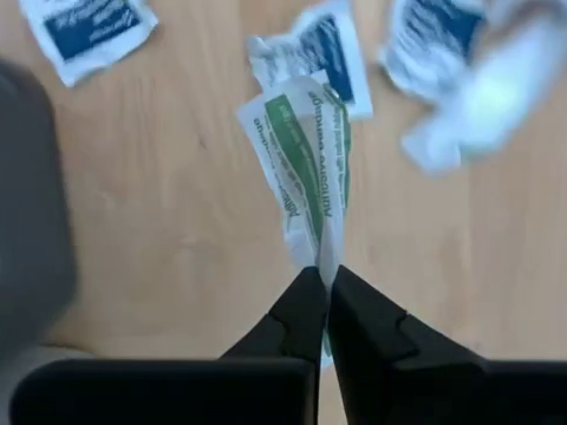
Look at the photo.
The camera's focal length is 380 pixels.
how far is the point at column 98, row 234 from the wrapped strip @ column 310, row 159 in real life
In cm, please.

11.9

What is the depth value of the point at column 448, row 79 (cm)?

15.8

Farther one, the point at column 91, row 305 or the wrapped strip @ column 310, row 159?

point at column 91, row 305

The blue-printed packets @ column 91, row 28 — depth (cm)?

15.9

How far is the point at column 526, row 351 from where the picture was taken (cm)?

18.2

